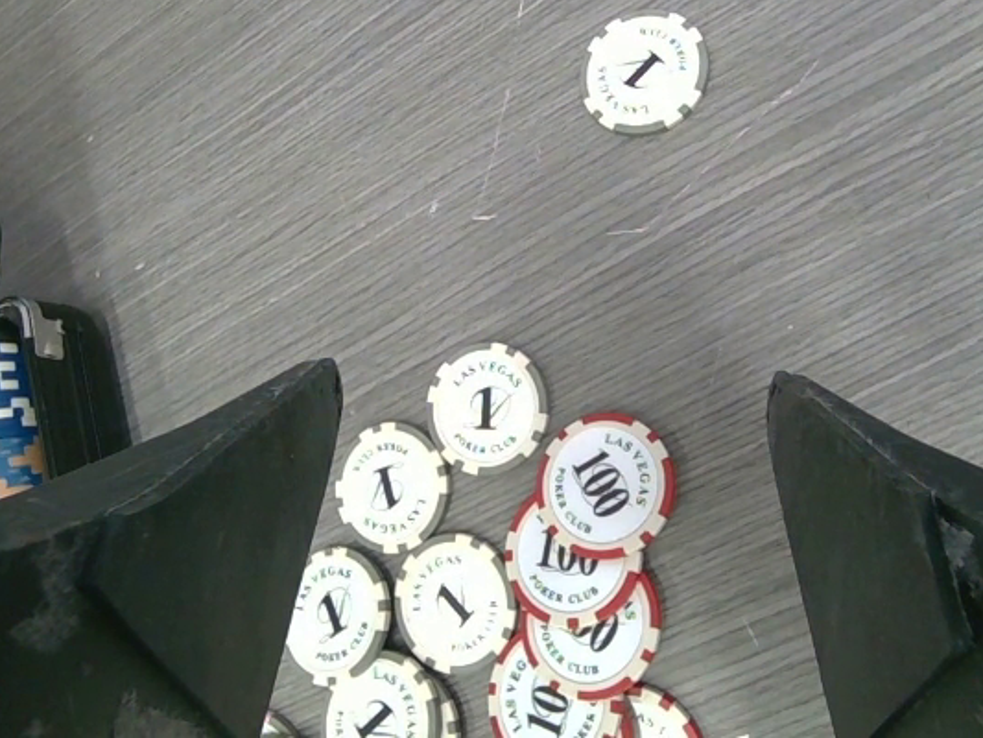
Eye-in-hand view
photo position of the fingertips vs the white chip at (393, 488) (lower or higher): higher
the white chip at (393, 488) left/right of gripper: left
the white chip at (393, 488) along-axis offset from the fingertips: 29 millimetres
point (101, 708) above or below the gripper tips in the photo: below
